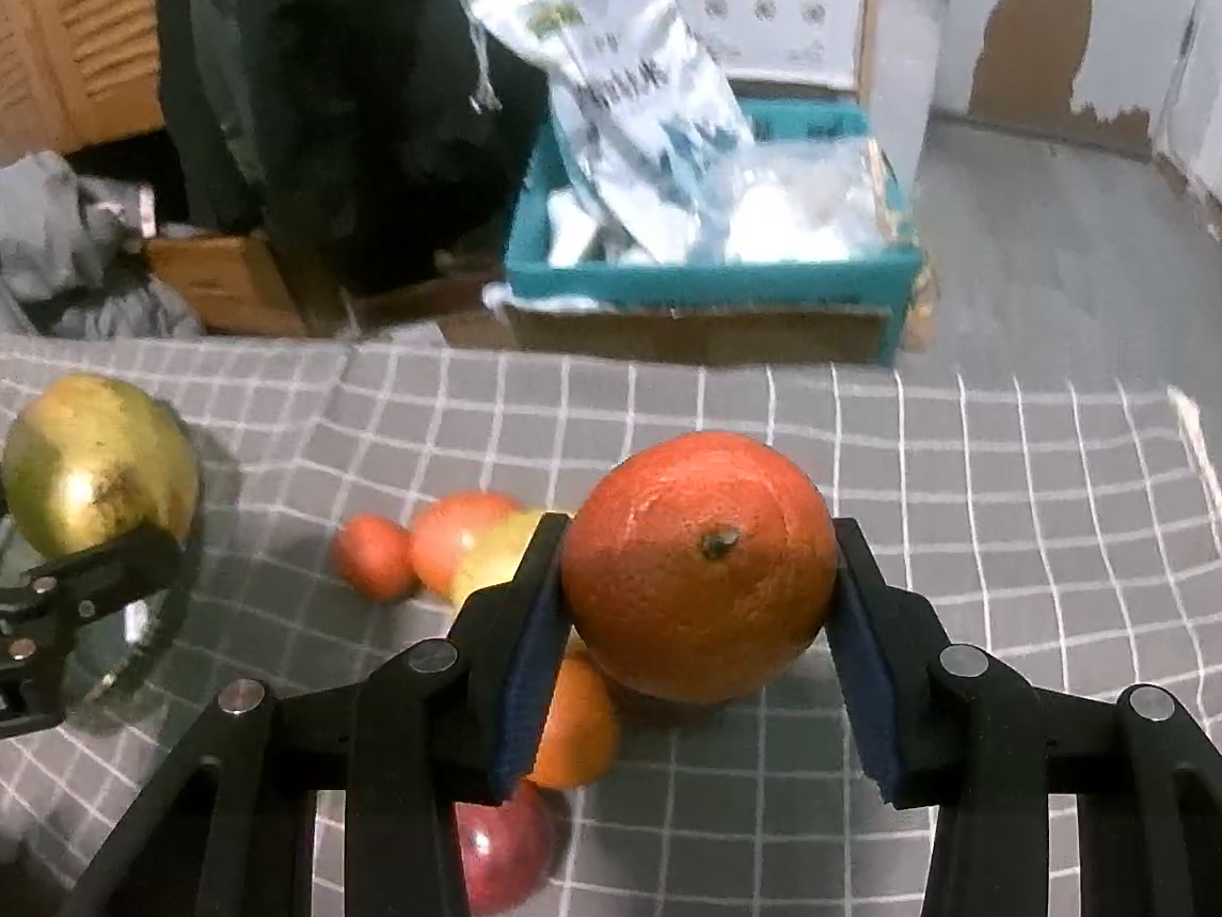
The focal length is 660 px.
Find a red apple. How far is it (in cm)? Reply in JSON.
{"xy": [502, 843], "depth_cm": 18.8}
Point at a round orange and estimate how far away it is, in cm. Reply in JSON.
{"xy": [698, 564], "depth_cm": 9.0}
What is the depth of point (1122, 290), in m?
1.064
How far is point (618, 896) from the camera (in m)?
0.215
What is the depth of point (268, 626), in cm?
27.8
